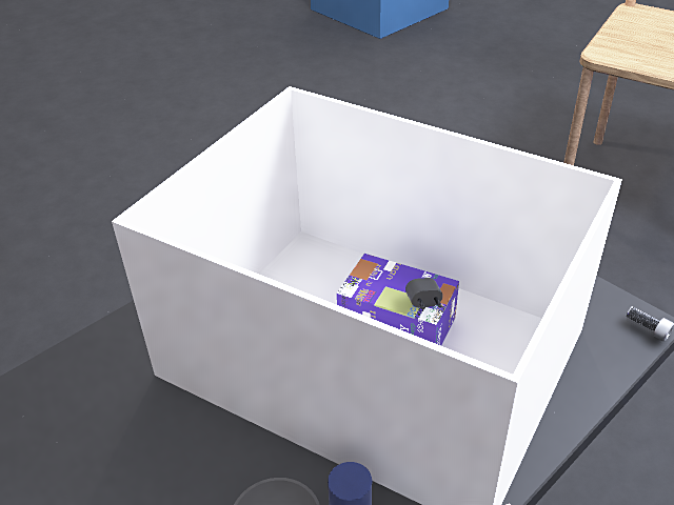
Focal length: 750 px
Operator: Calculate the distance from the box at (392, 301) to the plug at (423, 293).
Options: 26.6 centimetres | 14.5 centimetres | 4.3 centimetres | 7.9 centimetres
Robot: 4.3 centimetres
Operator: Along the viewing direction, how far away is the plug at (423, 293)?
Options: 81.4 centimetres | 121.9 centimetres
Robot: 81.4 centimetres
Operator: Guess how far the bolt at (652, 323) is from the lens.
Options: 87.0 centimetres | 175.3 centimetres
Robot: 87.0 centimetres
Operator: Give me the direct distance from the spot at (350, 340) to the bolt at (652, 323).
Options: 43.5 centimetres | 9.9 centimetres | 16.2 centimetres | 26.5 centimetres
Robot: 43.5 centimetres
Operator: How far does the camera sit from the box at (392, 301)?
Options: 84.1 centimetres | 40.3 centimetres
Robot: 84.1 centimetres
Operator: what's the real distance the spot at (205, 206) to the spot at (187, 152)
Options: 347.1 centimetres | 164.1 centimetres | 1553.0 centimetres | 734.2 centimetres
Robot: 164.1 centimetres
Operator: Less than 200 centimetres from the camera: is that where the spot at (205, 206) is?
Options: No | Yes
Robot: Yes
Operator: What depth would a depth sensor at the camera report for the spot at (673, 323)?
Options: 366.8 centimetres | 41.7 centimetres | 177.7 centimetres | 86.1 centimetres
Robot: 86.1 centimetres
